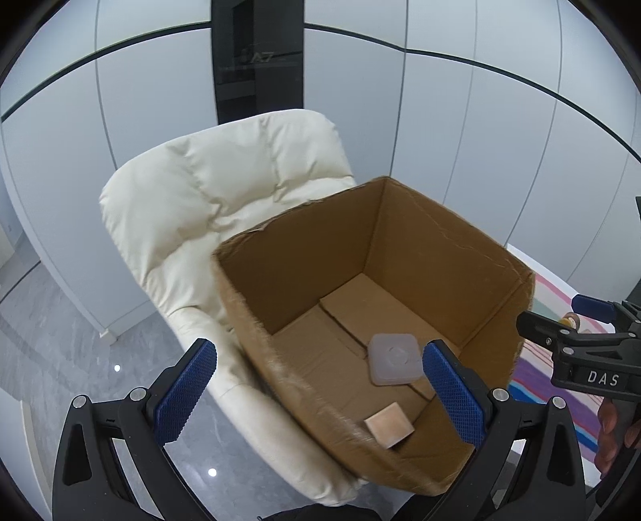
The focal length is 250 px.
Prompt: Does the spot at pixel (240,449) appear deeper in the image than the open cardboard box at (436,224)? Yes or no?
Response: Yes.

Prompt: Not the pixel distance, the real one: how far is the translucent square lid at (395,359) from the cream padded chair at (224,188)? (in m) Leave out the unit.
Response: 0.403

Prompt: How far back from the lens is the spot at pixel (398,162)? (in m) Leave out the unit.
Response: 1.466

Prompt: Hey, which is nearer the camera, the spot at pixel (326,75) or the translucent square lid at (395,359)?
Response: translucent square lid at (395,359)

